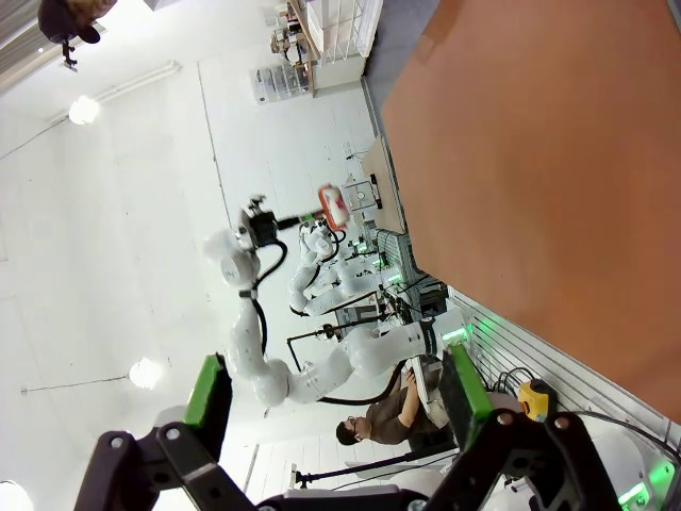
Camera distance of the table at pixel [532, 159] (m)? Just the number.
0.46
I'd like to know the distance between point [562, 398] and the table at pixel [532, 159]. (in m) Just the number.
0.47
Point [32, 325] and point [646, 418]: distance (m)? Just the number.
4.62
Taking 5.1 metres as the threshold, is point [344, 112] beyond it from the camera? Reply YES or NO.
NO
